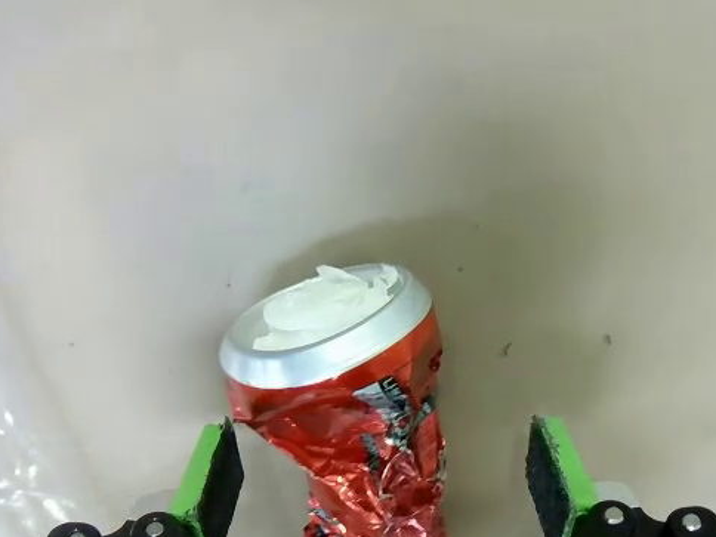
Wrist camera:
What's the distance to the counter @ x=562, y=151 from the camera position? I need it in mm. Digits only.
136
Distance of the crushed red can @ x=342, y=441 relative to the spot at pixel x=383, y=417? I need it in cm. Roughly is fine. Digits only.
1
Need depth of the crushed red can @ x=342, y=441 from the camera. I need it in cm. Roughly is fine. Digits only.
12
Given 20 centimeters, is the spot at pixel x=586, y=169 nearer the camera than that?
yep
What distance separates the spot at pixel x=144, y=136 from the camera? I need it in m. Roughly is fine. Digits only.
0.14
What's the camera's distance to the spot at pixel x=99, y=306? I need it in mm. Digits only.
157
